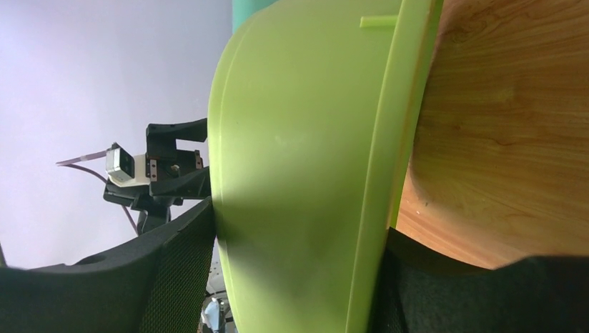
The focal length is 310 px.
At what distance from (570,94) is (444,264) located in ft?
0.809

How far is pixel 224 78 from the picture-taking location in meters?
0.110

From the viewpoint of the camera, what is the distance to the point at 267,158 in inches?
3.93

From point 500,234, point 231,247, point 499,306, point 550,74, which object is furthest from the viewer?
point 500,234

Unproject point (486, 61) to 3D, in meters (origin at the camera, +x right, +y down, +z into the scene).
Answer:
(0.188, -0.103, 0.297)

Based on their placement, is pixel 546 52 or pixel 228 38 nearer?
pixel 546 52

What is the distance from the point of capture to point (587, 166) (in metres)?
0.224

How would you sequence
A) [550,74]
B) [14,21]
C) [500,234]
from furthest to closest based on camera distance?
[14,21] → [500,234] → [550,74]

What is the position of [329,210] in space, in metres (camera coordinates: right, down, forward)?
(0.011, 0.013, 0.093)

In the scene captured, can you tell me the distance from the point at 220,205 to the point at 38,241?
114.8cm

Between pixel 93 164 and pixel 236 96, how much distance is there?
1027 millimetres

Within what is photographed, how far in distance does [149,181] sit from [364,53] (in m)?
0.502

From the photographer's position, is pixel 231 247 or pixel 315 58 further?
pixel 231 247

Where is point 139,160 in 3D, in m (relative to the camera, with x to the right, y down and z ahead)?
(-0.257, -0.010, 0.505)

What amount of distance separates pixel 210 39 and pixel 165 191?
2.119 ft

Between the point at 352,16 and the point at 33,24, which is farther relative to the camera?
the point at 33,24

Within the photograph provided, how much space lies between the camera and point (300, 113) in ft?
0.303

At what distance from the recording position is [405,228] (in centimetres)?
46.5

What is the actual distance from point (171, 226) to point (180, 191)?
0.420 meters

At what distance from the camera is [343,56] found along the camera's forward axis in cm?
8.7

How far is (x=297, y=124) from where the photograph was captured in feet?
0.305

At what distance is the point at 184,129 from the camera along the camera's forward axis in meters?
0.544

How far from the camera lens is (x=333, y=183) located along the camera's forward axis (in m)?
0.091
